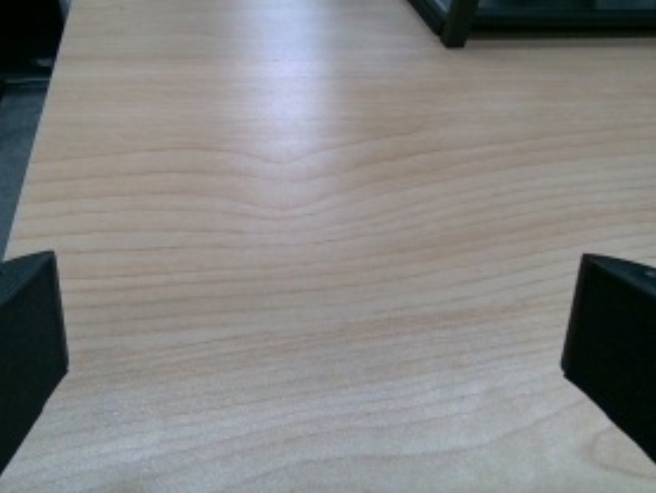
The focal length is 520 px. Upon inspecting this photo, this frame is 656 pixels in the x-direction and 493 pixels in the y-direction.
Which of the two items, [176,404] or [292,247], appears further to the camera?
[292,247]

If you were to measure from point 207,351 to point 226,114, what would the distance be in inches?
4.41

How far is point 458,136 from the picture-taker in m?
0.22

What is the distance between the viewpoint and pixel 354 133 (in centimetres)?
21.0

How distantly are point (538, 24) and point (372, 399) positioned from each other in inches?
9.46

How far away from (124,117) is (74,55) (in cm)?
6.1

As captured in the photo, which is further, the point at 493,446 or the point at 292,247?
the point at 292,247

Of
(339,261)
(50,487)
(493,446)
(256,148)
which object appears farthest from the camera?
(256,148)

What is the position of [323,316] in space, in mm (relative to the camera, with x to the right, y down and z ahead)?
(-2, 20, 148)

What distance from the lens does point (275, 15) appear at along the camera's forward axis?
28.0 cm

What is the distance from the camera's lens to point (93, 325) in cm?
13.5

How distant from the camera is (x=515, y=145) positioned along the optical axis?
217mm

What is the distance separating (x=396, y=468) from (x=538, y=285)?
0.251 feet

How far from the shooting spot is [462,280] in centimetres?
16.3

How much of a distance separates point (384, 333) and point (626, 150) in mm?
145

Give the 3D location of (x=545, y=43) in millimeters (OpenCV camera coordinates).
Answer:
(115, -108, 287)

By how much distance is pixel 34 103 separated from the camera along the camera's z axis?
1243 mm

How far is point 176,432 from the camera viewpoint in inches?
4.68

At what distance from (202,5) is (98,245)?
184mm

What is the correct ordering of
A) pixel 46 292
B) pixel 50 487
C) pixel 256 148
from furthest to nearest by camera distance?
pixel 256 148, pixel 50 487, pixel 46 292

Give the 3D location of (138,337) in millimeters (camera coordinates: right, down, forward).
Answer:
(-51, 25, 134)

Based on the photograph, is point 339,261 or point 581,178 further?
point 581,178

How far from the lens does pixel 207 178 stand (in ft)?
0.59
